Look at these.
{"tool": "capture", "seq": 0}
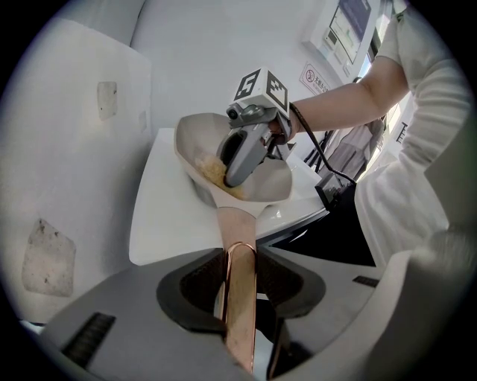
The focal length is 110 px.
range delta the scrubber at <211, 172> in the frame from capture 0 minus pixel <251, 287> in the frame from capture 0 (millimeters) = 57
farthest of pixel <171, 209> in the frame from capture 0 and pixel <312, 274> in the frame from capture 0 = pixel <171, 209> in the frame from capture 0
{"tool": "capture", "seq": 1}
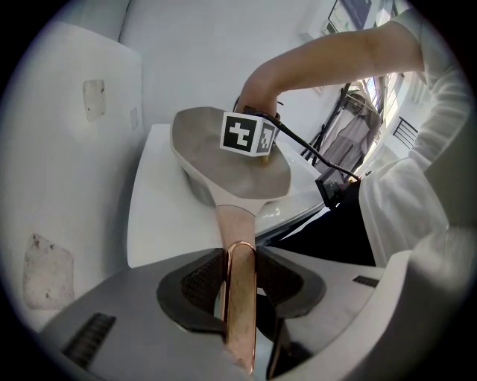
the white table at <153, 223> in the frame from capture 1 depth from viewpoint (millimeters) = 123
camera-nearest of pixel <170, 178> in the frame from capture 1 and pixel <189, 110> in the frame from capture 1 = pixel <170, 178> in the frame from capture 1
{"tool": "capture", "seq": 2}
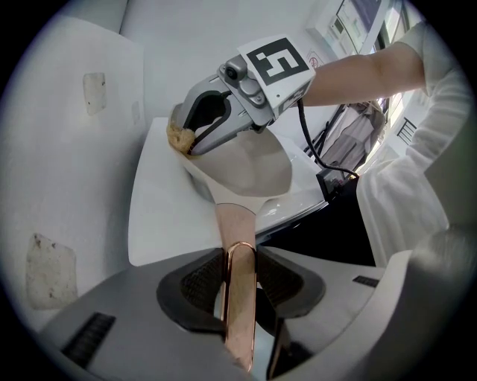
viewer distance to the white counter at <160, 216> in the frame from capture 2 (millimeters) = 130
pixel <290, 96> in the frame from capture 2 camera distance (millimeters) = 97
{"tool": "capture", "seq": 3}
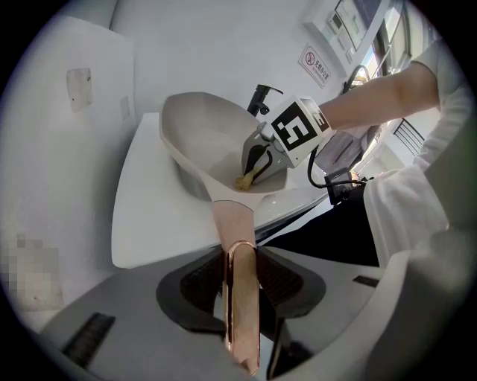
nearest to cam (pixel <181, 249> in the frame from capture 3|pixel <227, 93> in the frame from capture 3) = pixel <181, 249> in the frame from capture 3
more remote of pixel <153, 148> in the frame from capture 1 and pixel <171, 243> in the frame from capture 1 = pixel <153, 148> in the frame from capture 1
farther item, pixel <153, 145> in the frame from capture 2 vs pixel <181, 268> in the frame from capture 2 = pixel <153, 145> in the frame from capture 2
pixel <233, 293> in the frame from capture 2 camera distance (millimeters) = 79
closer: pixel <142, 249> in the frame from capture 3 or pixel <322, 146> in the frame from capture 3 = pixel <142, 249> in the frame from capture 3
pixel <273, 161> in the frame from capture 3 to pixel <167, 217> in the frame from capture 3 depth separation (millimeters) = 85
